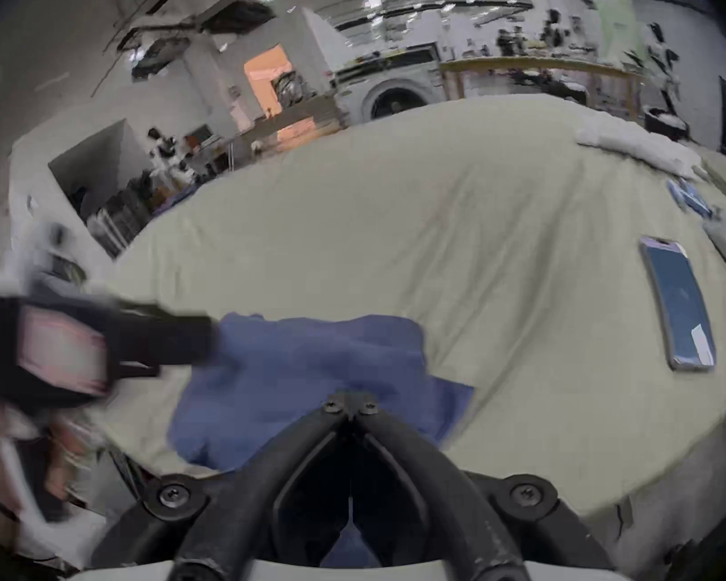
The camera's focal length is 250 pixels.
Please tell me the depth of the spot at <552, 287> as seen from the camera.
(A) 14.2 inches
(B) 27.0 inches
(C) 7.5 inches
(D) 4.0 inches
C
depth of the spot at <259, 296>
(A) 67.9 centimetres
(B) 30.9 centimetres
B
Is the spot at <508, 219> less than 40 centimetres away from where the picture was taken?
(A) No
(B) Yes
B
